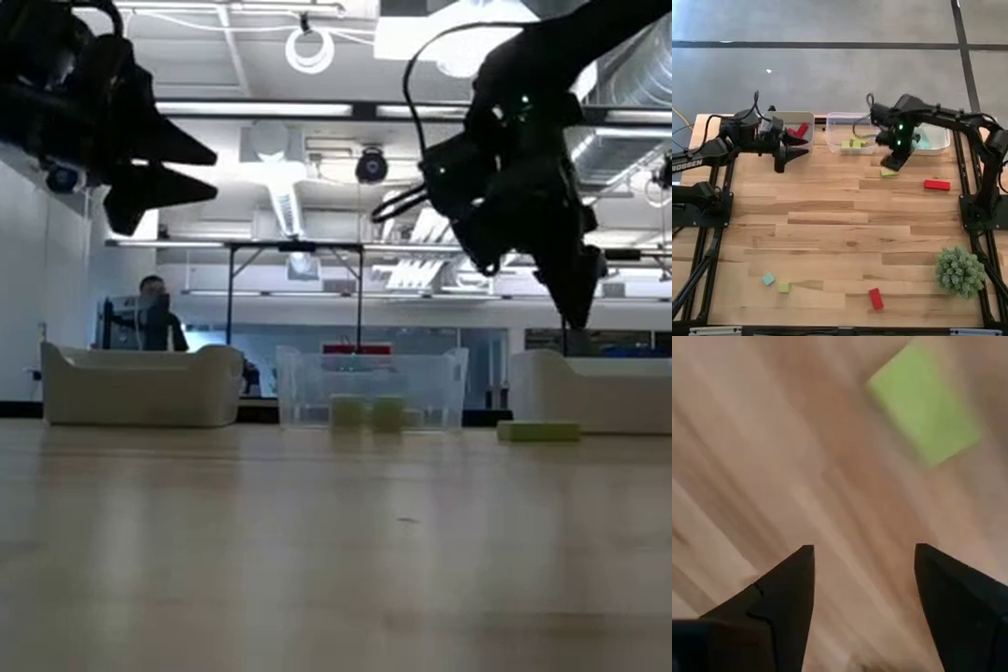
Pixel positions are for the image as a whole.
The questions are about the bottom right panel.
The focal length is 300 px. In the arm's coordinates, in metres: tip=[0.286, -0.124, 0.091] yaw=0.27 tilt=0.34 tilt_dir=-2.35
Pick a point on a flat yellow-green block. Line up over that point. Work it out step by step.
Flat yellow-green block: pixel (925, 400)
Going straight down, the gripper lands at: (902, 457)
Error right in the image ≈ 0.009 m
Error up in the image ≈ 0.038 m
Image right, in the arm's axes = (cos(yaw), sin(yaw)) = (cos(0.27), sin(0.27)) = (0.964, 0.267)
Image up, in the arm's axes = (-sin(yaw), cos(yaw)) = (-0.267, 0.964)
Move = error right · image right + error up · image up = 0.009 · (0.964, 0.267) + 0.038 · (-0.267, 0.964) = (-0.001, 0.039) m
Target = tip + move = (0.286, -0.124) + (-0.001, 0.039) = (0.285, -0.085) m
Distance to move = √((-0.001)² + 0.039²) = 0.039 m
Lined up already (within 0.02 m)? 0.039 ≥ 0.02, so no
